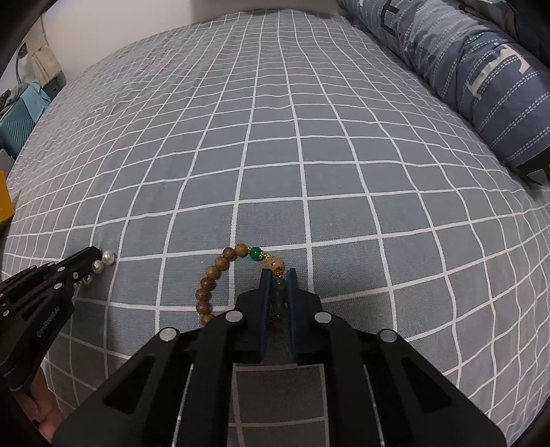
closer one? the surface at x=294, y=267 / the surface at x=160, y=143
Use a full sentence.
Looking at the surface at x=294, y=267 and the surface at x=160, y=143, what sits nearer the lens is the surface at x=294, y=267.
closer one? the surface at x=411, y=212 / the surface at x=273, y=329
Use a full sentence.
Looking at the surface at x=411, y=212 and the surface at x=273, y=329, what sits nearer the lens is the surface at x=273, y=329.
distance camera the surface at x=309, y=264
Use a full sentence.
In this image, the depth of the surface at x=309, y=264 is roughly 12.7 cm.
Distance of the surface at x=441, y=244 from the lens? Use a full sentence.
The distance from the camera to the surface at x=441, y=244 is 12.7 cm.
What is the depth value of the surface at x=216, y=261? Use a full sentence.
Measured from the camera, the surface at x=216, y=261 is 12.4 cm away.
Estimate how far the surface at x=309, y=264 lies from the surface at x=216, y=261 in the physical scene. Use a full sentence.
Measured point to point, the surface at x=216, y=261 and the surface at x=309, y=264 are 5.7 cm apart.
